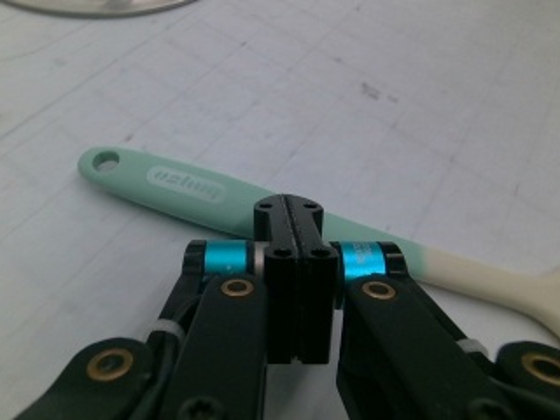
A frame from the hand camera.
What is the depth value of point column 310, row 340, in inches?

Maybe 3.1 inches.

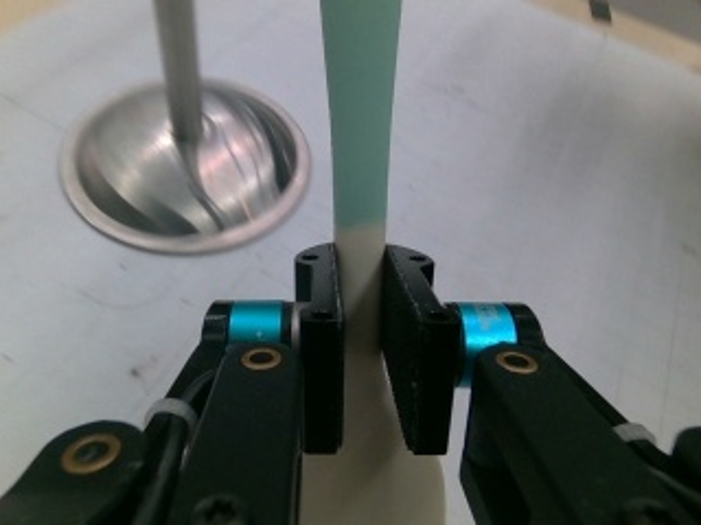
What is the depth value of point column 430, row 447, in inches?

Maybe 3.2 inches.

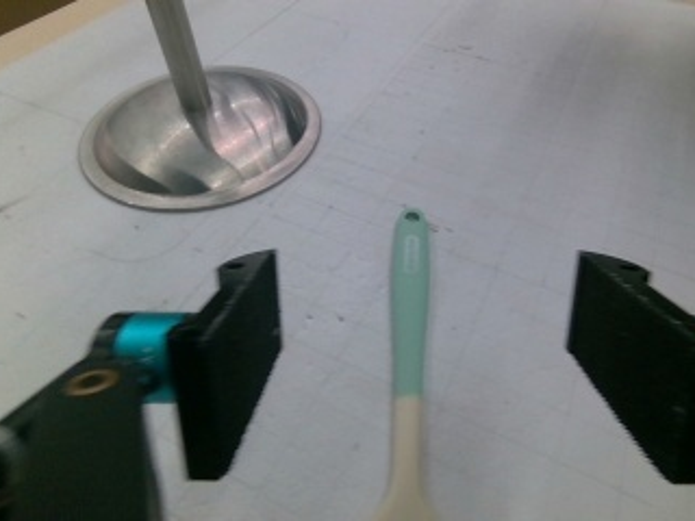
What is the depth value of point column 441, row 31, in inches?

Maybe 15.5 inches.

